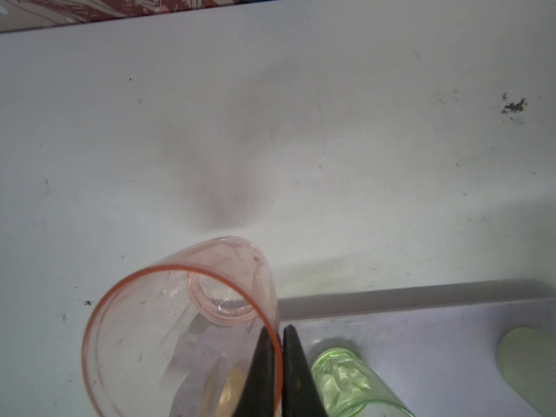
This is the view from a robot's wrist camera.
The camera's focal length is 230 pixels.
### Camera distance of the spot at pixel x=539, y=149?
Approx. 240 millimeters.

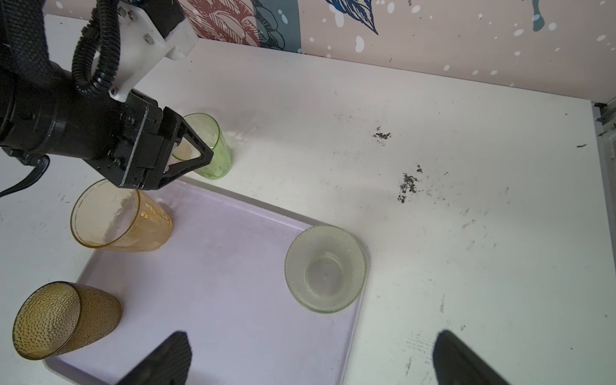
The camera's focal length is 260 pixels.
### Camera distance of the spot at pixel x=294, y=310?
Approx. 345 millimeters.

